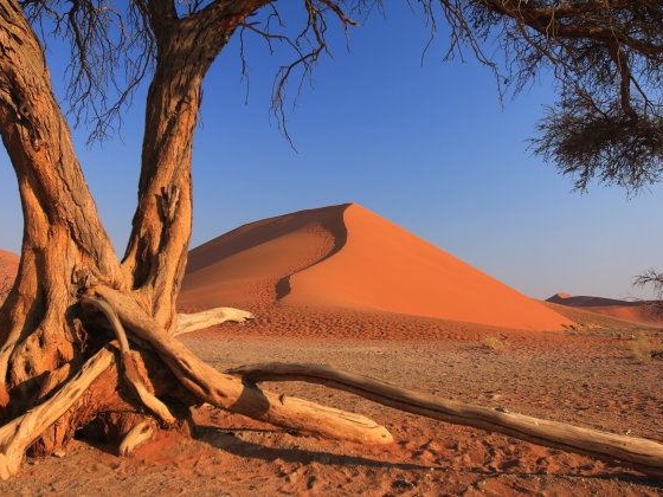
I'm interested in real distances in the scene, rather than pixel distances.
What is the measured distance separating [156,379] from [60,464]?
0.82m

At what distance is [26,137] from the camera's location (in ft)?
12.6

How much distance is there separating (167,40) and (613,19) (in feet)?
15.5

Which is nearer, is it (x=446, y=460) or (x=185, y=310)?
(x=446, y=460)

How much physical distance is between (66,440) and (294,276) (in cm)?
2455

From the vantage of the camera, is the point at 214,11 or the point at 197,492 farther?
the point at 214,11

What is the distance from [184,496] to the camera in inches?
118

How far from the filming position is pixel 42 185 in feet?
13.0

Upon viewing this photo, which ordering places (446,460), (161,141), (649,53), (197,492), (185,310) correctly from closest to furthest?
(197,492) < (446,460) < (161,141) < (649,53) < (185,310)

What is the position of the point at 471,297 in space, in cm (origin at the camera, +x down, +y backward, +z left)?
(322, -3375, -917)

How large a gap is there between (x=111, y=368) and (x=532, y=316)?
3368 cm

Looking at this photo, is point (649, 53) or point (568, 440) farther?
point (649, 53)

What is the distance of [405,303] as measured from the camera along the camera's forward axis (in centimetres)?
2865

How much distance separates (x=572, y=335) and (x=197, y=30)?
62.8 ft

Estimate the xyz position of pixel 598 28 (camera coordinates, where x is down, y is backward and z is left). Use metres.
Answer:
(-2.37, -5.61, -2.89)

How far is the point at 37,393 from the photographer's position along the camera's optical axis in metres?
3.65

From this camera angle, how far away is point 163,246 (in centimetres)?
452

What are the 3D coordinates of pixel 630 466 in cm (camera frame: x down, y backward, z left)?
(135, -321, -185)

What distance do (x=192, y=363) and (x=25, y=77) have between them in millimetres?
2501

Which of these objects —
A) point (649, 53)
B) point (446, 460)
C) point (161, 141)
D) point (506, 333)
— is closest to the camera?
point (446, 460)

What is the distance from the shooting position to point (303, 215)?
4808 centimetres

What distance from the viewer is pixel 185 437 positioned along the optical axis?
3846 mm

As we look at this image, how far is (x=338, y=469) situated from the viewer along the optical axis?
3.45m
